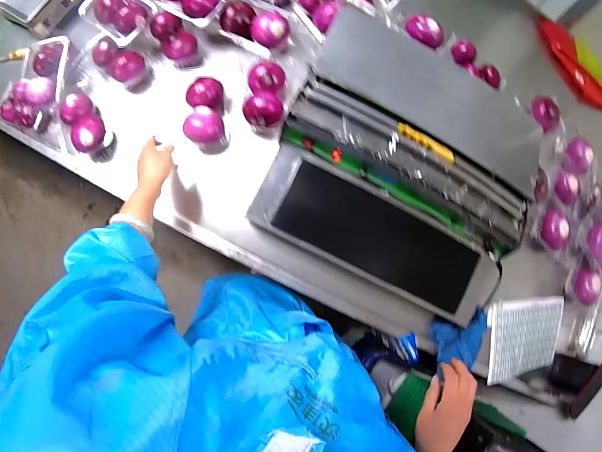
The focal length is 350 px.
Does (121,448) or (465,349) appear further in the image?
(465,349)

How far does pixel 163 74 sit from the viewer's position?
69.9 centimetres

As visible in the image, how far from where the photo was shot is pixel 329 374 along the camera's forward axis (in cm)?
29.9

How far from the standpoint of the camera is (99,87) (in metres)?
0.684

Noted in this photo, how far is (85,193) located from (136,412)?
1509 mm

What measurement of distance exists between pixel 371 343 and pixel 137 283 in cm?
99.7

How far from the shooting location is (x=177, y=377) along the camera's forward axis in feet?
0.658

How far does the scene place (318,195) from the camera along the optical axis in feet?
2.162

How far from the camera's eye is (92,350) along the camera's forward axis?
211 millimetres

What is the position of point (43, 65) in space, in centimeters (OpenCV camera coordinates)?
(-54.5, -35.7, 54.4)

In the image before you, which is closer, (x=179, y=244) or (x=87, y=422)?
(x=87, y=422)

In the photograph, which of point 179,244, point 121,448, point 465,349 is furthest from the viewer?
point 179,244

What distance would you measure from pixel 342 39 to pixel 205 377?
0.613 metres

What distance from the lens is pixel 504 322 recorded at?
70.5cm

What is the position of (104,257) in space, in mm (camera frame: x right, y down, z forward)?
(-247, 43, 390)

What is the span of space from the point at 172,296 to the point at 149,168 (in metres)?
1.054

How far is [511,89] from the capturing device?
74.7 cm

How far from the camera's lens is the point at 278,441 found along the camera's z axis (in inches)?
7.49

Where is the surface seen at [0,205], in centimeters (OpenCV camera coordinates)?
(-151.0, -9.6, 127.8)

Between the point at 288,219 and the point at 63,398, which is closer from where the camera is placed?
the point at 63,398

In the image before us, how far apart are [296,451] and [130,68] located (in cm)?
75.1

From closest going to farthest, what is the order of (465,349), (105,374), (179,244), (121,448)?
(121,448) → (105,374) → (465,349) → (179,244)

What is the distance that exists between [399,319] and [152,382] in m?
0.563
